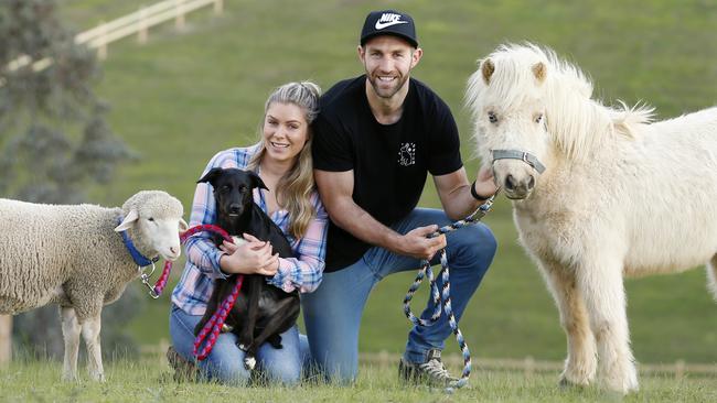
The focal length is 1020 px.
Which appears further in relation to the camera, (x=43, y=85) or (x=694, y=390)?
(x=43, y=85)

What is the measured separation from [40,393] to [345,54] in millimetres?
42117

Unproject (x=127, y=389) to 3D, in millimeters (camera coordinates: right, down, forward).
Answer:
(-1391, 1132, 6109)

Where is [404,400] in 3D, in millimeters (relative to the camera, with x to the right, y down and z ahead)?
(273, 1186, 6047)

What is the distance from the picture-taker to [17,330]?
23562 mm

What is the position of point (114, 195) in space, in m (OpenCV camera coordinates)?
(-8.27, -0.21, 34.34)

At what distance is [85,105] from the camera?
26.5 meters

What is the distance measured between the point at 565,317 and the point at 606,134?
136 cm

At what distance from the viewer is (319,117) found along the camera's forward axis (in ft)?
24.2

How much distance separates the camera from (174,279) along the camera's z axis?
28.0 meters

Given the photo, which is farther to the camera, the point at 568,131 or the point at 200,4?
the point at 200,4

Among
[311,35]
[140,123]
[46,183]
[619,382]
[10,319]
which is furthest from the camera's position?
[311,35]

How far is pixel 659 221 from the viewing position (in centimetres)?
698

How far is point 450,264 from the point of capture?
778 cm

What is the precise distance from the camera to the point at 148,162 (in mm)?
38344

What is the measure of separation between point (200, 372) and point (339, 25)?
148 ft

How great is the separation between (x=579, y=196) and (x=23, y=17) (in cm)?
2201

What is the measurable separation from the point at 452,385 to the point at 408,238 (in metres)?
1.06

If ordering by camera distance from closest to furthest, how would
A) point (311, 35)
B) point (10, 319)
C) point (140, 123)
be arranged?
1. point (10, 319)
2. point (140, 123)
3. point (311, 35)

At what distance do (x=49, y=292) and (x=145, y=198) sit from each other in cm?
92

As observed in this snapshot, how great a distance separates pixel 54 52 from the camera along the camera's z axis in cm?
2577

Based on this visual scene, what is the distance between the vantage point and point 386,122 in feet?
24.1
